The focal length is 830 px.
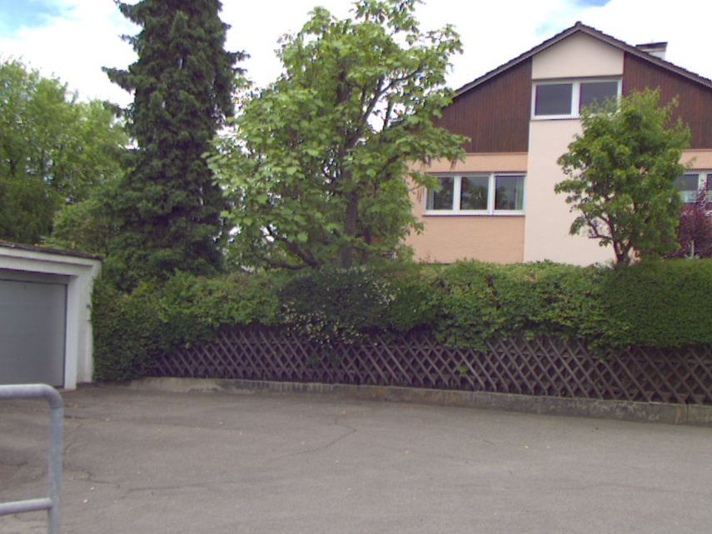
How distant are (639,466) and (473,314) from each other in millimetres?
4630

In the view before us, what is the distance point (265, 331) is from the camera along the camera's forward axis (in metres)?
14.9

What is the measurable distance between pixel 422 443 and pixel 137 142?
907 cm

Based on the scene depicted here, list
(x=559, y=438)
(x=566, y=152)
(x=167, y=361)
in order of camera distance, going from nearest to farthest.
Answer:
(x=559, y=438), (x=566, y=152), (x=167, y=361)

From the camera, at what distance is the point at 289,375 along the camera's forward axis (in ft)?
48.4

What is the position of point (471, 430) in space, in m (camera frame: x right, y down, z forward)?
(1.49, 2.06, 10.91)

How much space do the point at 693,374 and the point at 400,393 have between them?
438 cm

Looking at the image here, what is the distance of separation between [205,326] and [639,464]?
8.39 meters

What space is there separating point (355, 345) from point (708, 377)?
5379 mm

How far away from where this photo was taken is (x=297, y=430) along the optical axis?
10639mm

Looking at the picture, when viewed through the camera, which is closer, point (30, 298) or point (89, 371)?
point (30, 298)

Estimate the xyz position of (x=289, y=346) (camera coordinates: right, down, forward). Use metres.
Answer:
(-1.21, 1.39, 14.74)

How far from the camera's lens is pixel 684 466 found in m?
8.75

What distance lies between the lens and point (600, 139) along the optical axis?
11817mm

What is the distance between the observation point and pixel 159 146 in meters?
16.0

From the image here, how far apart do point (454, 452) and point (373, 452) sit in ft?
3.07

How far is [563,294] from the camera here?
499 inches

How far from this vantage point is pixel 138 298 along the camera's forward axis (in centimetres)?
1547

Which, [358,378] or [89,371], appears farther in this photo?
[89,371]

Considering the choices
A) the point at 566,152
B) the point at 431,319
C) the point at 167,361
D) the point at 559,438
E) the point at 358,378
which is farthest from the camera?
the point at 167,361

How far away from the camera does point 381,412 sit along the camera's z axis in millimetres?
12183

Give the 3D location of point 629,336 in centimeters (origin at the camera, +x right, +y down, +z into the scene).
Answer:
(384, 97, 1214)

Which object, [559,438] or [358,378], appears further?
[358,378]
